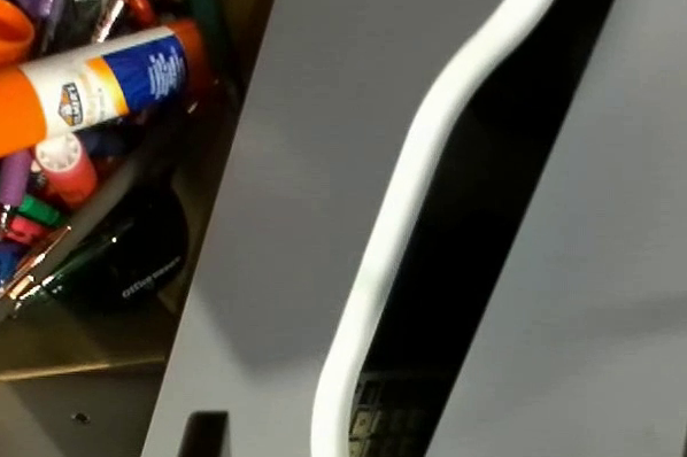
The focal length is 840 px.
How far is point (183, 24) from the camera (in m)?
0.33
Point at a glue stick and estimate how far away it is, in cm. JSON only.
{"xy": [70, 91], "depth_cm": 29.5}
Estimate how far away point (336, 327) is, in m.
0.26
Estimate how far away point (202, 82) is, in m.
0.33
